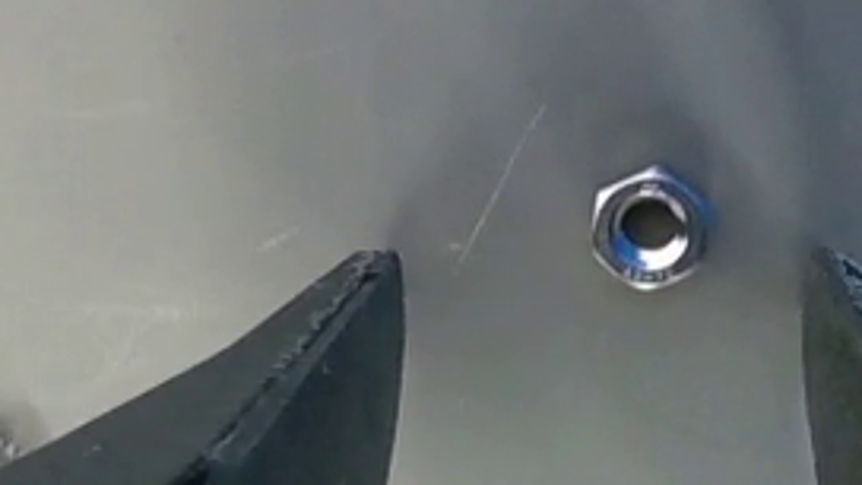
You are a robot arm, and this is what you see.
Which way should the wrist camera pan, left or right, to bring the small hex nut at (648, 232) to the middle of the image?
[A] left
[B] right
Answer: [B] right
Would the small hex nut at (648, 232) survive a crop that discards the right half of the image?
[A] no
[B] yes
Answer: [A] no
